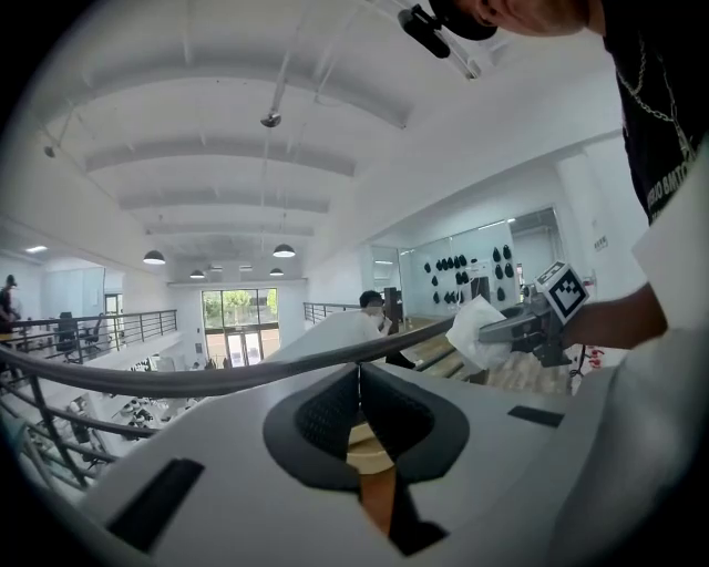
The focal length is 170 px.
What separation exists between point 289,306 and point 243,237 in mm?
3124

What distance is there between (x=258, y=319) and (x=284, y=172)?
18.426 ft

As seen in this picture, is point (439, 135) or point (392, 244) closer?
point (439, 135)

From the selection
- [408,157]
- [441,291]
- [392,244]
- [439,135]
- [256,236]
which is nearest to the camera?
[439,135]

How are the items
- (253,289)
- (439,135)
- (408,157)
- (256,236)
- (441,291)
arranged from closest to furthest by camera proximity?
1. (439,135)
2. (408,157)
3. (441,291)
4. (256,236)
5. (253,289)

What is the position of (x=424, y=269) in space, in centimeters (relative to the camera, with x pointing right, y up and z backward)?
(169.3, 30.8, -390.7)

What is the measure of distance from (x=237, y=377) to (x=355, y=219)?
10.210ft

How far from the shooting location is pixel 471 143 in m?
1.157

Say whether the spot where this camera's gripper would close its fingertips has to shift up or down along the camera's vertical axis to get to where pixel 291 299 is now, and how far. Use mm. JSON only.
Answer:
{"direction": "down", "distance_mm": 649}

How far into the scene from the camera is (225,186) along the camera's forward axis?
275.6 centimetres

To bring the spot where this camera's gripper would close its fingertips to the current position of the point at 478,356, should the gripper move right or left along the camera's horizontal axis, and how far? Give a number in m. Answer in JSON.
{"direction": "right", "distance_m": 0.195}

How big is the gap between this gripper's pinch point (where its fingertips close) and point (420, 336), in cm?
79.8

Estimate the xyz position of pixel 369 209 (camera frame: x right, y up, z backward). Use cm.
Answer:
(23.6, 122.8, -269.5)

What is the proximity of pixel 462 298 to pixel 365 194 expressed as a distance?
2.829 meters

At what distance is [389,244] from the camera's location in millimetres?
4024

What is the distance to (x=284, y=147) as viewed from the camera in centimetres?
223.3

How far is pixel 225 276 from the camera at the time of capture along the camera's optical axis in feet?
16.172

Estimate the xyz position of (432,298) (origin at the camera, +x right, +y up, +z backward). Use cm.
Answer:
(181.9, -38.4, -373.6)

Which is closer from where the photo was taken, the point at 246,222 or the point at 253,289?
the point at 246,222

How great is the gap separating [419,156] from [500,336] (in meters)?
2.310

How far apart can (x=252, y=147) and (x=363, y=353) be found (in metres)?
3.331

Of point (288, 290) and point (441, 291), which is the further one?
point (288, 290)

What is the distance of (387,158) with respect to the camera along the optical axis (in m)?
2.219

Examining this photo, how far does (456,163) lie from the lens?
52.43 inches

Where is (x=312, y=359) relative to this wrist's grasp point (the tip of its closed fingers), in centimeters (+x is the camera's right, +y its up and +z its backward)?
(-15.9, -22.1, -44.3)

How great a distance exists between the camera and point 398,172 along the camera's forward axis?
2.051m

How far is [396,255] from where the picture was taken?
4.230 meters
